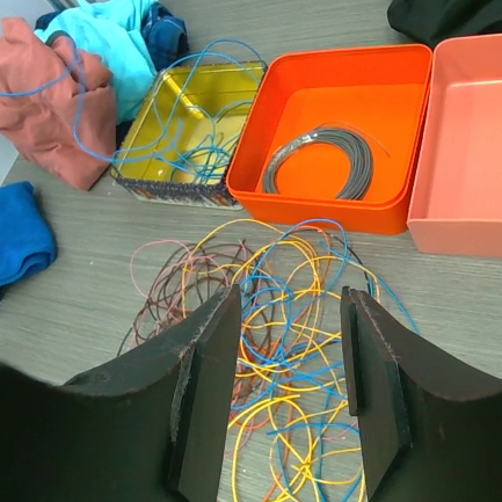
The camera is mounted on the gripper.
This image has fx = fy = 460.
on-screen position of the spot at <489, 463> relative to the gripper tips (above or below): below
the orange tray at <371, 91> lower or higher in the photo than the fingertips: higher
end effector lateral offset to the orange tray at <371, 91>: 0.08 m to the right
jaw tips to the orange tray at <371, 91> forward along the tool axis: 0.38 m
